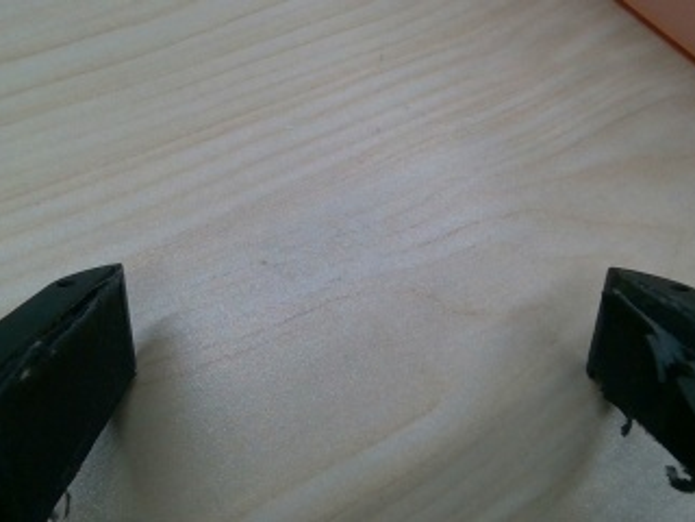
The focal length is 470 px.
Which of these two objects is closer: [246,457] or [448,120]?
[246,457]

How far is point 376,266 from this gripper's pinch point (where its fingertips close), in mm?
8

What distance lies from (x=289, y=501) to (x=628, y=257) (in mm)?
100

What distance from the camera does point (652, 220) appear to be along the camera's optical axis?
0.128m

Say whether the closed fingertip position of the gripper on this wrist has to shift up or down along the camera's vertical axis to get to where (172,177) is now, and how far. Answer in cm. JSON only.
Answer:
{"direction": "up", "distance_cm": 3.0}

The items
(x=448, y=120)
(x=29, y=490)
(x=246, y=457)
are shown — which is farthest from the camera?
(x=448, y=120)

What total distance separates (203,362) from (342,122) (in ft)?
0.250

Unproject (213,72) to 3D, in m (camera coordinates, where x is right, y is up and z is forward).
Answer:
(-0.041, 0.057, 0.140)

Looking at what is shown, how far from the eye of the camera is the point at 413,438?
0.100 meters

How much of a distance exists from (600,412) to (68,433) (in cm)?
10.4

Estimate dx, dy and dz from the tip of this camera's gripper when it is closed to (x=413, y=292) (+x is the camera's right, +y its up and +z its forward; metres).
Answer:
(0.013, 0.000, 0.001)

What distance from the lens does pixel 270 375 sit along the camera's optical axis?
4.09 inches

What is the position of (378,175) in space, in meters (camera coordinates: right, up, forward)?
(0.008, 0.023, 0.129)

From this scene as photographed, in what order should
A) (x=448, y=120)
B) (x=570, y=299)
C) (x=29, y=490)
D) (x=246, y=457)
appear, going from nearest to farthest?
1. (x=29, y=490)
2. (x=246, y=457)
3. (x=570, y=299)
4. (x=448, y=120)

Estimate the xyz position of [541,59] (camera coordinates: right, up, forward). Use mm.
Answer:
(61, 63, 151)

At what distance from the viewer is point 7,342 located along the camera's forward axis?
60 millimetres

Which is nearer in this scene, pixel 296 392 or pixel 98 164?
pixel 296 392

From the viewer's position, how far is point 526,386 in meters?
0.107

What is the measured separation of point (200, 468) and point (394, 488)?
0.130 ft

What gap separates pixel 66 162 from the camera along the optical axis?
12.2 cm

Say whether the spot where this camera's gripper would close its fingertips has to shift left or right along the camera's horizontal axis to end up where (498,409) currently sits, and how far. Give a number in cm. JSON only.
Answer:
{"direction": "right", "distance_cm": 3.0}

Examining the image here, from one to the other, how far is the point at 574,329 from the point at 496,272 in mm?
22

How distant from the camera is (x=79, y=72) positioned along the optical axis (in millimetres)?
135

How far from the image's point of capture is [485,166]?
0.132 metres

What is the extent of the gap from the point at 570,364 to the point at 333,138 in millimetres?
83

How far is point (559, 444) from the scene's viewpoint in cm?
10.2

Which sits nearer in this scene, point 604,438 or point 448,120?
point 604,438
